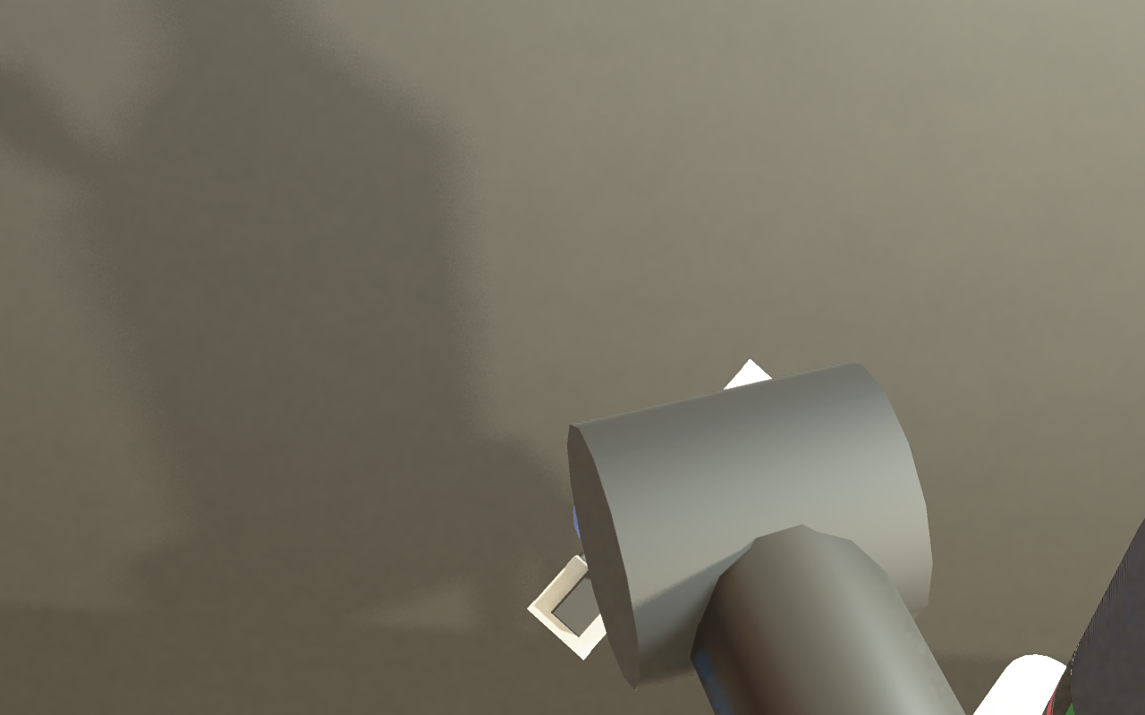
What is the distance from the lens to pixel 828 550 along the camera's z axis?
1.104ft

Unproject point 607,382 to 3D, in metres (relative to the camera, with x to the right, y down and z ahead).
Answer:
(0.025, 0.017, 1.171)

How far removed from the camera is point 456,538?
136.4cm

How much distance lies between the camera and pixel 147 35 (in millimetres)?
930

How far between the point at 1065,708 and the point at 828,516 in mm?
271

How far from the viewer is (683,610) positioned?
13.31 inches

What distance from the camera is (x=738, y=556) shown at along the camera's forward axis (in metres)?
0.337

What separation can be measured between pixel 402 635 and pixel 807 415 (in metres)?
1.205

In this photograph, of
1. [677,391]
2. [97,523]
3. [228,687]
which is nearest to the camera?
[677,391]

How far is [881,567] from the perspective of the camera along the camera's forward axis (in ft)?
1.130

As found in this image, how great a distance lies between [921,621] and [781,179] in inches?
22.71

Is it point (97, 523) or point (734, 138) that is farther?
point (97, 523)

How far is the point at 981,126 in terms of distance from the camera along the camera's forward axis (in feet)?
3.101

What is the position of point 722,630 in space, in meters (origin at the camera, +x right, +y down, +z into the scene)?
(0.030, 0.055, 0.334)

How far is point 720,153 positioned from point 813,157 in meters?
0.055

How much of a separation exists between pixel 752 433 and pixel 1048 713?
0.305m

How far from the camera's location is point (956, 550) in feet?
4.352

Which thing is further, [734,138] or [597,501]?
[734,138]

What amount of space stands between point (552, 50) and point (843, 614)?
0.638 metres

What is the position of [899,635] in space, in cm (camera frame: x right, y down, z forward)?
(6.4, 5.5, 32.6)

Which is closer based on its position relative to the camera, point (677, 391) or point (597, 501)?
point (597, 501)

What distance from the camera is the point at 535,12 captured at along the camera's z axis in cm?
89.8

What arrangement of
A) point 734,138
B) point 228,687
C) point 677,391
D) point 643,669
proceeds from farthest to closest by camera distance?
point 228,687 > point 677,391 > point 734,138 > point 643,669
